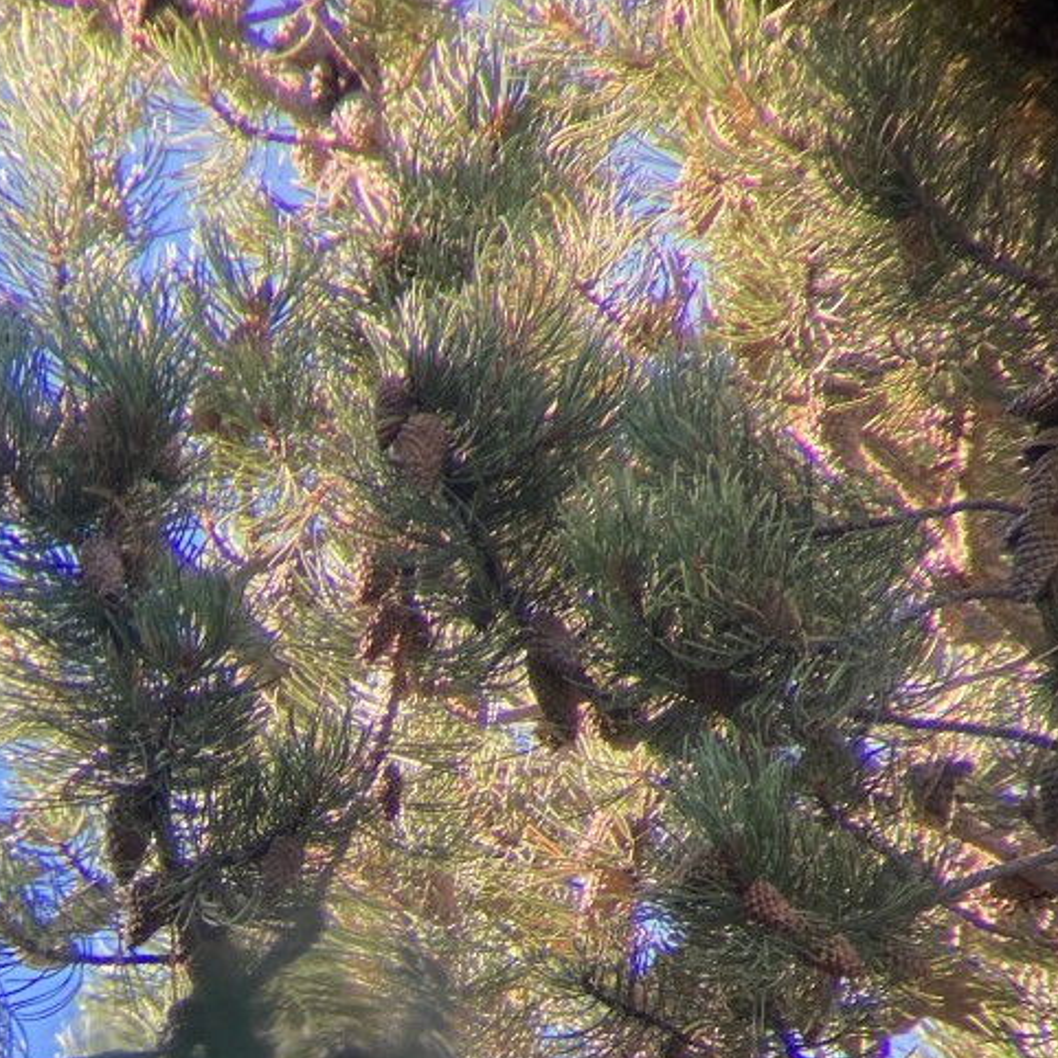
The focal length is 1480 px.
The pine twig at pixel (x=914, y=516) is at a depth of 29 inches.
